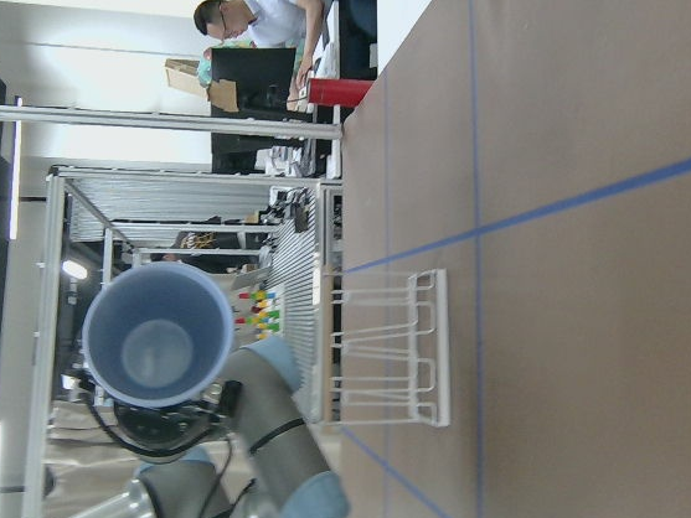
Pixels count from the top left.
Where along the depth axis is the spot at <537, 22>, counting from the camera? approx. 62.7 cm
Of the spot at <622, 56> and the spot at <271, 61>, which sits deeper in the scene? the spot at <271, 61>
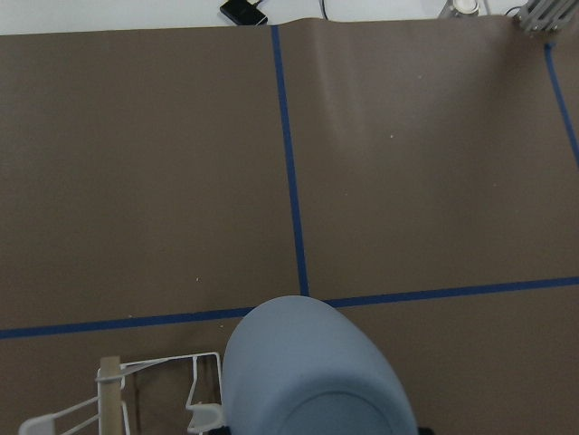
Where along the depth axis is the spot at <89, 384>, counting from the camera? approx. 46.4 cm
